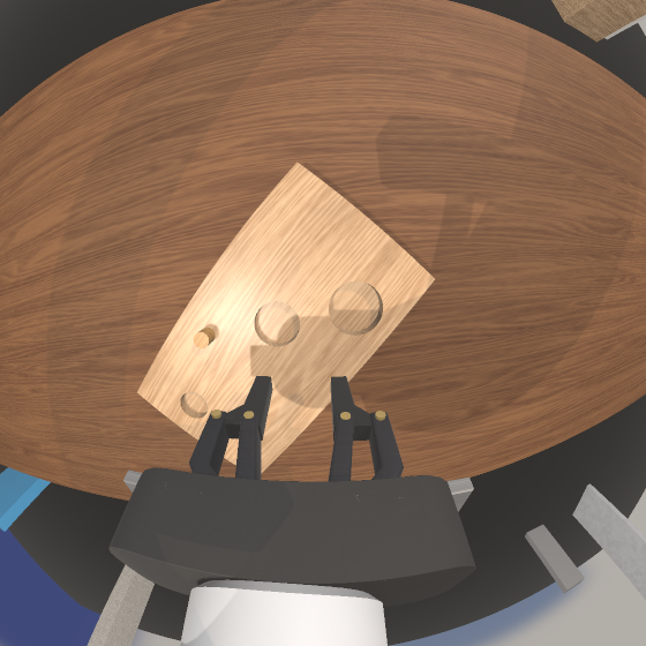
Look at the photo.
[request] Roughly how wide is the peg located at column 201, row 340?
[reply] 1 centimeter.
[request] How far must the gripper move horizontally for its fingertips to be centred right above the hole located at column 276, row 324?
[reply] 3 centimeters.
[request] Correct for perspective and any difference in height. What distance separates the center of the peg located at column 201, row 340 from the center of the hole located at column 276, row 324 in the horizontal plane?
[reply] 5 centimeters.
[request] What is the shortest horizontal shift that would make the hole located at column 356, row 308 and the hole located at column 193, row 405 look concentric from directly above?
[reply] 14 centimeters.
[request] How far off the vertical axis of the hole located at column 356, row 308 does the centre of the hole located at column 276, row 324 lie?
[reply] 5 centimeters.
